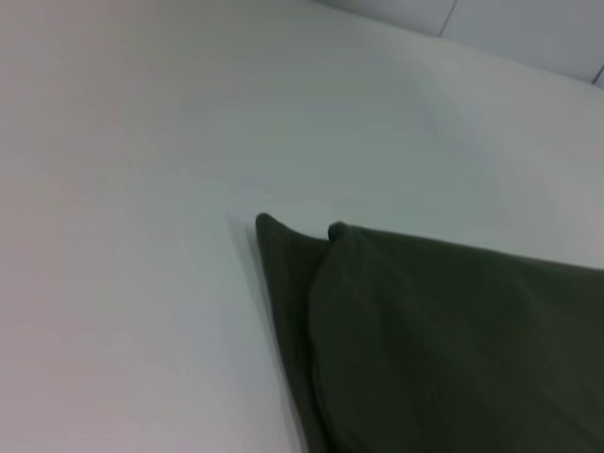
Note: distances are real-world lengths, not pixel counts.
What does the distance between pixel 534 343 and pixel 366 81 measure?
403 millimetres

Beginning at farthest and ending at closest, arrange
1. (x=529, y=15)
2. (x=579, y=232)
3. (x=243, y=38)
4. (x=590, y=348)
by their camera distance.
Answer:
(x=529, y=15), (x=243, y=38), (x=579, y=232), (x=590, y=348)

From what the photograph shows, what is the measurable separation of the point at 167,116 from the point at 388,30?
597 mm

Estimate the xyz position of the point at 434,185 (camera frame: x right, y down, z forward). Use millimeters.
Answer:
(120, -39, 498)

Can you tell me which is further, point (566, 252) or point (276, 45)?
point (276, 45)

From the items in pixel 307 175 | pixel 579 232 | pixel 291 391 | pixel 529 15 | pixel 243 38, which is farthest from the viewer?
pixel 529 15

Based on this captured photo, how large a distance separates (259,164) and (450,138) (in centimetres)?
27.2

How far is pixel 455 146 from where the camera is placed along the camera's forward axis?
0.59m

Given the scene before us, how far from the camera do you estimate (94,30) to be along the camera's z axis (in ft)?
1.71

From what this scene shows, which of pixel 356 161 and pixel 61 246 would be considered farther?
pixel 356 161

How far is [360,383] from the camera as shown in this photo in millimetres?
277

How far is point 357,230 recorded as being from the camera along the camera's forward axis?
1.292ft

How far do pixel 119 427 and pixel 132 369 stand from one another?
1.10 inches

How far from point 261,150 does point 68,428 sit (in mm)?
272

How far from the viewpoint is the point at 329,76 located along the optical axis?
2.097ft

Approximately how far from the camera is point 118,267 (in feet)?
0.95

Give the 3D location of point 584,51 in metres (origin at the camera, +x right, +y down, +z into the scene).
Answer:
(0.546, -0.340, 1.099)

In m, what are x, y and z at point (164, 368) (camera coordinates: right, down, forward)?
(-0.057, 0.060, 0.250)

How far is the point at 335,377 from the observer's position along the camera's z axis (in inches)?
10.83

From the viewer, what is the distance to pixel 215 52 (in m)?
0.58

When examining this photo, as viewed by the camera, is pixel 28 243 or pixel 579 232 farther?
pixel 579 232

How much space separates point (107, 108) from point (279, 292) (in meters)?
0.20

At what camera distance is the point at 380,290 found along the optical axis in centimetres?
34.6
